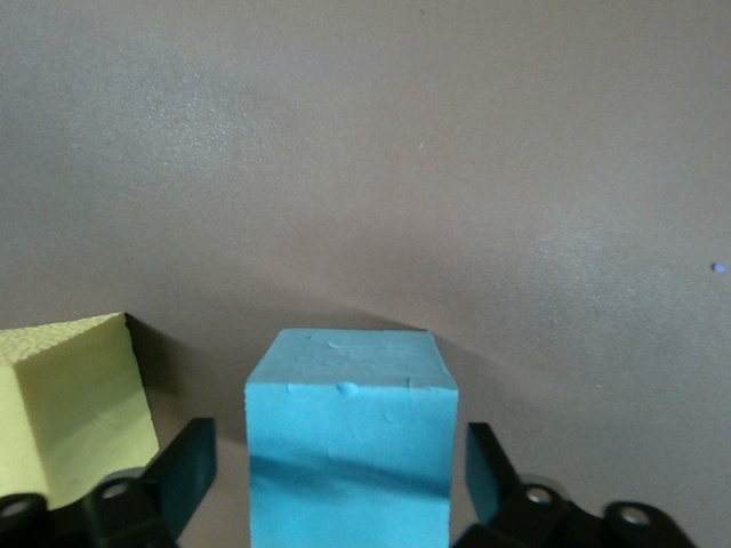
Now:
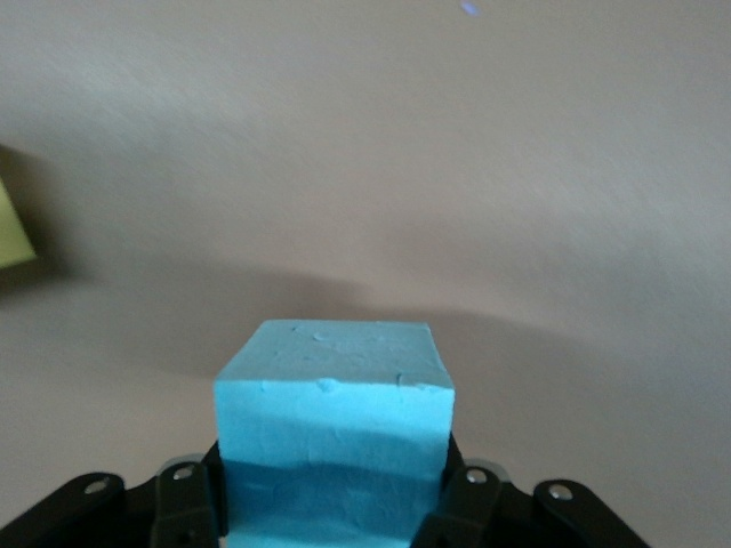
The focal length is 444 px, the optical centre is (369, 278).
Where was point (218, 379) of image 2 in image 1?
moved
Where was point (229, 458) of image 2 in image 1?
on the gripper
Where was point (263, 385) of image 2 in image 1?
moved
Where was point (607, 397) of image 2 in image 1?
out of view
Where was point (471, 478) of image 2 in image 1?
on the gripper
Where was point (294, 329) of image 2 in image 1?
moved
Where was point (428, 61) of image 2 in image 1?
[661, 315]
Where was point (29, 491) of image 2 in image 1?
out of view
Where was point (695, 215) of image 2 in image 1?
out of view
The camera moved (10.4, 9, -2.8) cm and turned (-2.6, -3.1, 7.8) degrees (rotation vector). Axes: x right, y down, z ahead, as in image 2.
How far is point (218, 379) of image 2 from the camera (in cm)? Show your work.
Match in image 1: it moved, so can't triangulate
Depth ≈ 11.3 cm
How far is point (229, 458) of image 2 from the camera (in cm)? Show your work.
Match in image 1: it moves with the camera, so can't triangulate
Depth ≈ 12.0 cm
